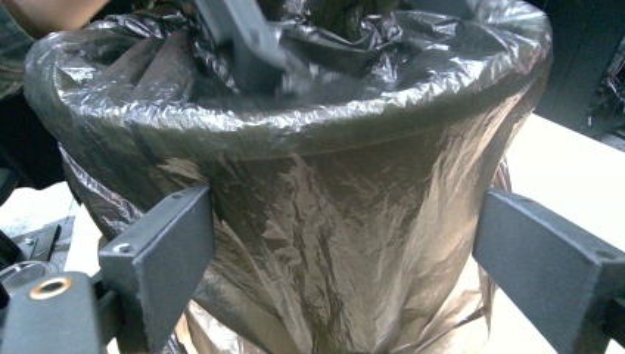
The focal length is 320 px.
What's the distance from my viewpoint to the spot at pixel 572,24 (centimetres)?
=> 119.3 centimeters
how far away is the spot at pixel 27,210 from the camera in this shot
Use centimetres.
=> 146.8 centimeters
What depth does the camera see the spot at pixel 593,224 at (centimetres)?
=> 28.8 centimeters
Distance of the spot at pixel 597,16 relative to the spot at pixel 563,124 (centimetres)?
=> 43.3 centimeters
